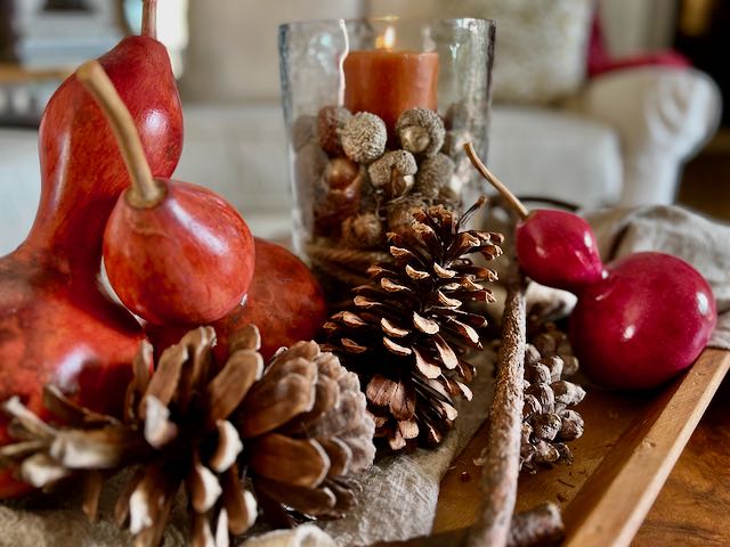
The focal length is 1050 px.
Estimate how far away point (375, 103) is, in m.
0.695
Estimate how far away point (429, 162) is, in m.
0.686
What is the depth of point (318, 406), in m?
0.526
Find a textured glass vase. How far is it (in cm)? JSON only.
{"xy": [388, 86], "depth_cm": 69.1}
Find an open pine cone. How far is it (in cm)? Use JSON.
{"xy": [418, 326], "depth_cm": 59.8}
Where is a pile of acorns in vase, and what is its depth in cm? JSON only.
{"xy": [367, 184], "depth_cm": 69.4}
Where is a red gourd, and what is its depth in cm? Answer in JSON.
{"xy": [168, 235], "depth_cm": 53.7}
